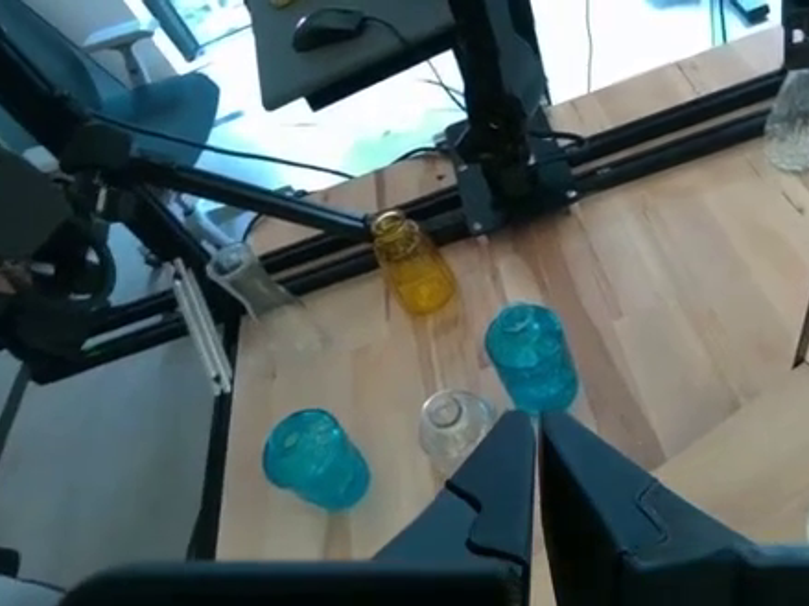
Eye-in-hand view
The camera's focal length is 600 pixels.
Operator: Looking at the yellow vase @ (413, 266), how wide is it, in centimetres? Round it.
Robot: The real-world width of the yellow vase @ (413, 266) is close to 6 cm.
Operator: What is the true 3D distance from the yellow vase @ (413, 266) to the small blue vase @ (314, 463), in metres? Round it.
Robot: The yellow vase @ (413, 266) and the small blue vase @ (314, 463) sit about 0.22 m from each other.
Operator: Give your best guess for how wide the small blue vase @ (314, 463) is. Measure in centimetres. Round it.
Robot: From the image, the width of the small blue vase @ (314, 463) is estimated at 6 cm.
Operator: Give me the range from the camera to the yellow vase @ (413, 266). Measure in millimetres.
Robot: The yellow vase @ (413, 266) sits 588 mm from the camera.
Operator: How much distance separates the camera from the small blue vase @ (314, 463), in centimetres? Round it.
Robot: Looking through the camera, the small blue vase @ (314, 463) is about 47 cm away.
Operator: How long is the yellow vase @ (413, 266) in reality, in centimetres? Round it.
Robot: The longest measurement of the yellow vase @ (413, 266) is around 11 cm.
